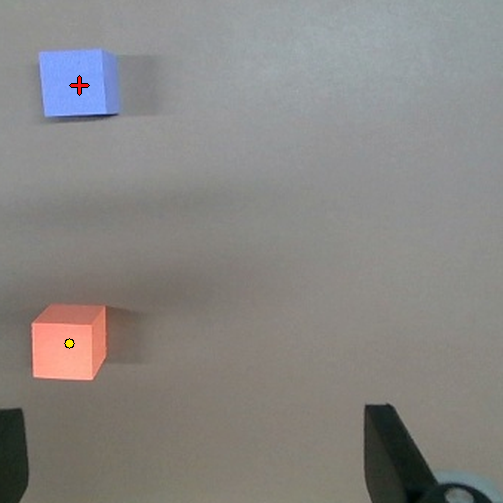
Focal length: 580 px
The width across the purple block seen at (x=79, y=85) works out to 2.9 in.
